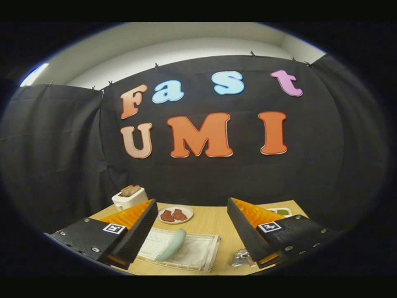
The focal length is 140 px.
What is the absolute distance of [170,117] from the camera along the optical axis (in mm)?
723

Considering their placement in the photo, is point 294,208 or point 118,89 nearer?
point 294,208

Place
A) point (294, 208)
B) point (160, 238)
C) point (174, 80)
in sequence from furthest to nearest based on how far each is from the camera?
point (174, 80), point (294, 208), point (160, 238)

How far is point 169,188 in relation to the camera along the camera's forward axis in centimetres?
76.6

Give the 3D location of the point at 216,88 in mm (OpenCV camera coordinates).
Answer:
(98, -368, 654)

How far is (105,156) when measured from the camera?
884mm

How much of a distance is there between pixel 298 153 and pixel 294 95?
0.37 metres

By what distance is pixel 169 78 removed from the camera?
70.1cm

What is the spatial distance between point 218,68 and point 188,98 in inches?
10.76

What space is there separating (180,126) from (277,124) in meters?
0.51

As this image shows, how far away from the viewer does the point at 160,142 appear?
749 mm

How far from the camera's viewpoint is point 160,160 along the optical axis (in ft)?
2.50

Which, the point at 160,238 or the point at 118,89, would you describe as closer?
the point at 160,238

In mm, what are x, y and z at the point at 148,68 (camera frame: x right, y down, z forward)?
(-351, -688, 776)

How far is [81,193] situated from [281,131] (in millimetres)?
1395

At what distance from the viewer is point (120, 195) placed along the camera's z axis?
0.60 m

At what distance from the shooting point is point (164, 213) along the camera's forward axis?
2.123ft
